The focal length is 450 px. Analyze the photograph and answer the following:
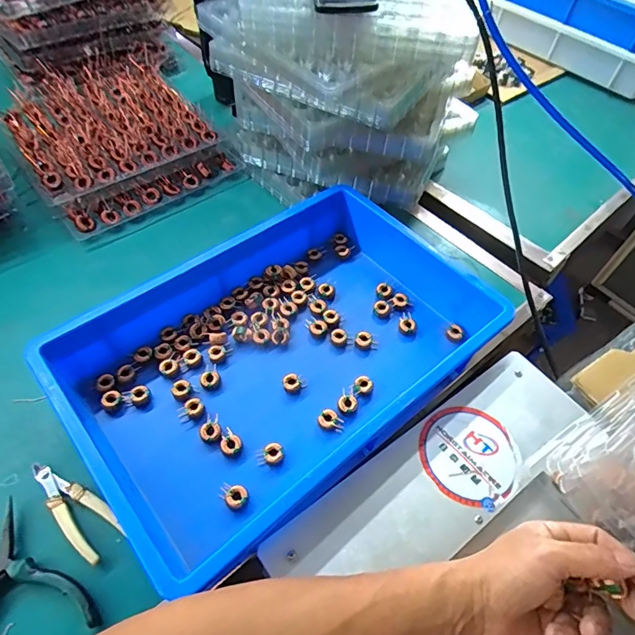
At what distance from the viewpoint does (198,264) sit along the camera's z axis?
52.0 centimetres

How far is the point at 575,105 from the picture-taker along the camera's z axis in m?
0.911

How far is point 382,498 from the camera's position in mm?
406

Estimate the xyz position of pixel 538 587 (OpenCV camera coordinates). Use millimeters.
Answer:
(154, 189, 311)

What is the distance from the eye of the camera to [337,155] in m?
0.646

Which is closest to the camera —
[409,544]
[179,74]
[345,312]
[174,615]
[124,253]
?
[174,615]

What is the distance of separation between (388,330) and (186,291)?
24.9 cm

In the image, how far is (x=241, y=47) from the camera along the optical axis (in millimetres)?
585

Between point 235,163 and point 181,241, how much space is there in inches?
6.34

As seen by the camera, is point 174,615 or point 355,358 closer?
point 174,615

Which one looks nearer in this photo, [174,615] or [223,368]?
[174,615]

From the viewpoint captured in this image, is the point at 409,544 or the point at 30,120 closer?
the point at 409,544

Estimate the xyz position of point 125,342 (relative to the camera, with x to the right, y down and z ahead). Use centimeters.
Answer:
(-21.3, 2.8, 49.4)

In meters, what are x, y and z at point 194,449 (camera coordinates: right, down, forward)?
(-0.127, 0.136, 0.457)

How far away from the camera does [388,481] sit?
416mm

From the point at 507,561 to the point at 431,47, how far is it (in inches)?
21.53

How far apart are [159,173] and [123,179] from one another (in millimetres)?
57

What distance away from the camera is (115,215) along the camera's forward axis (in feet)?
2.128

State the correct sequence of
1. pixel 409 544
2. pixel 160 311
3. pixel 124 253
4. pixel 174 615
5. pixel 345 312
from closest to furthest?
pixel 174 615 → pixel 409 544 → pixel 160 311 → pixel 345 312 → pixel 124 253

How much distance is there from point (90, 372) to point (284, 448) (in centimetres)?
22.9

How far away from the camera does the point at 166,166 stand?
682 millimetres

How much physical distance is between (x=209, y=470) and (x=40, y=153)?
0.536 m

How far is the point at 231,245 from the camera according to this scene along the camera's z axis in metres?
0.534
